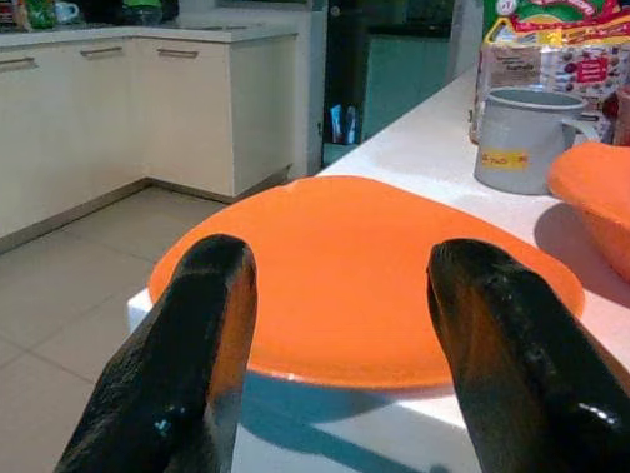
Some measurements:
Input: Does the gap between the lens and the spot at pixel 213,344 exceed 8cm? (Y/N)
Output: N
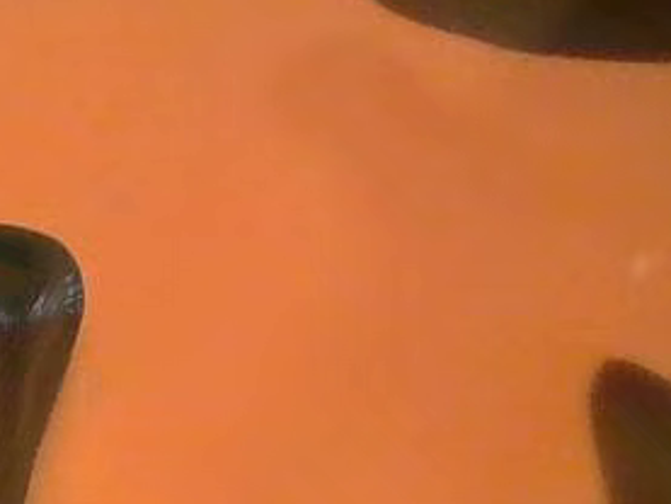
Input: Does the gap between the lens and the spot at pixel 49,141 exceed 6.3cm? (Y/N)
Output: Y
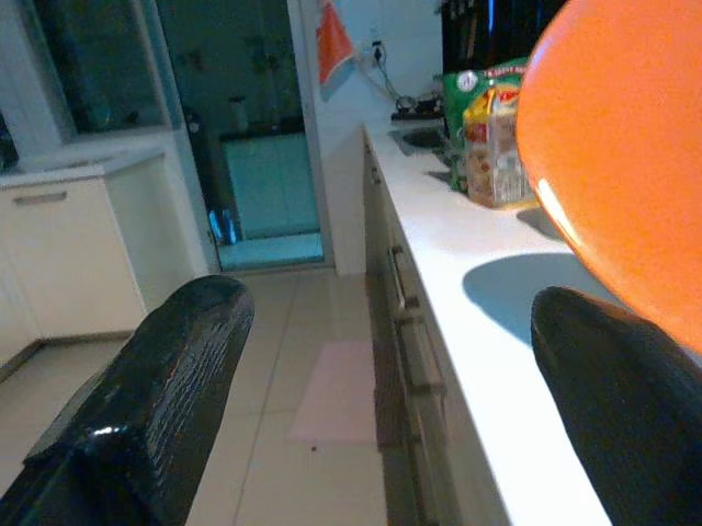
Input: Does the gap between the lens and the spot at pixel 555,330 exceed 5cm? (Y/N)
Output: Y
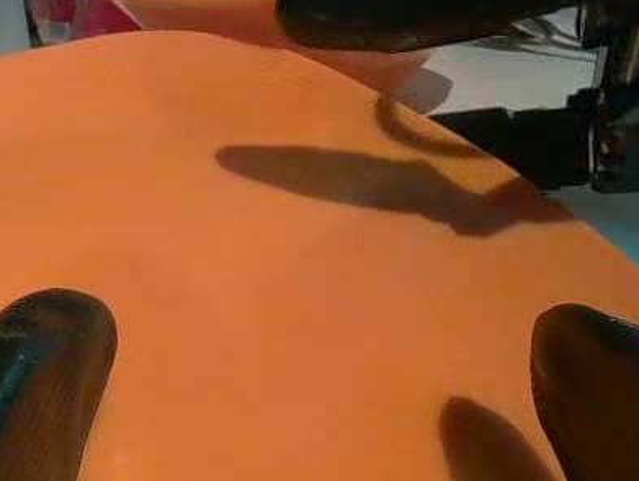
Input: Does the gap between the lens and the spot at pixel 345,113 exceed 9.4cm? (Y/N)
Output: Y
